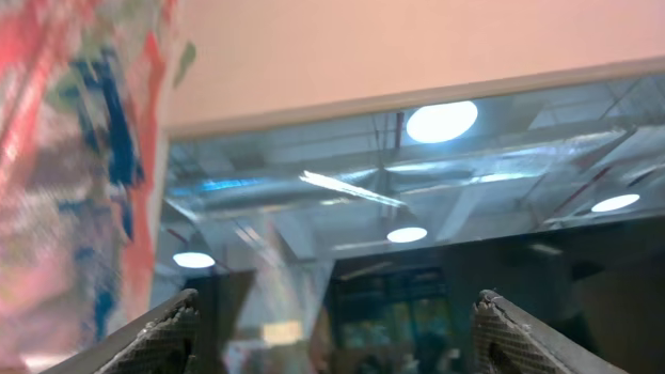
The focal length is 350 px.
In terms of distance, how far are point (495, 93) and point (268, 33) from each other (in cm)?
78.0

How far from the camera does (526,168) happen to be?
242.2cm

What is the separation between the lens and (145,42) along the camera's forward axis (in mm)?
1066

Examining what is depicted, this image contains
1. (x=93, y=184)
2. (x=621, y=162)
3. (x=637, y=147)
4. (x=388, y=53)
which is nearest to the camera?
(x=93, y=184)

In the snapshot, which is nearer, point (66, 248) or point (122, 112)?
point (66, 248)

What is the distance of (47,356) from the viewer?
639mm

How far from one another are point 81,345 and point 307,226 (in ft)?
7.730

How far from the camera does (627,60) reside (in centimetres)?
104.3

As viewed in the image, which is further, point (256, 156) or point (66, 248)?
point (256, 156)

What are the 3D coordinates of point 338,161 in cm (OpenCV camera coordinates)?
(4.1, -15.8, 219.4)

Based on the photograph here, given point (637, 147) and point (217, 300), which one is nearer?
point (217, 300)

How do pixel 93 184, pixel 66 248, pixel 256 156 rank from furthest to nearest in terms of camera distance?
1. pixel 256 156
2. pixel 93 184
3. pixel 66 248

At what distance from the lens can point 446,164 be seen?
91.87 inches

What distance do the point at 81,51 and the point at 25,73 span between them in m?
0.174

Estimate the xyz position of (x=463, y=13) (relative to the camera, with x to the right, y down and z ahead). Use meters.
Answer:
(0.427, -0.564, 1.114)

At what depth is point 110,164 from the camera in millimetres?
871

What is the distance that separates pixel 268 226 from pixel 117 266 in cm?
217.0

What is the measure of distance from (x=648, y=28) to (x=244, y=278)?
142.7 centimetres

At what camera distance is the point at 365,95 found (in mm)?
1107

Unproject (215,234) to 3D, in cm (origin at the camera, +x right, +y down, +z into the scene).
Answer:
(-105.8, 42.8, 313.1)

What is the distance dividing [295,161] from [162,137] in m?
1.077

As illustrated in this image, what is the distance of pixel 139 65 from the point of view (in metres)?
1.026

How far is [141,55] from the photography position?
1042 mm
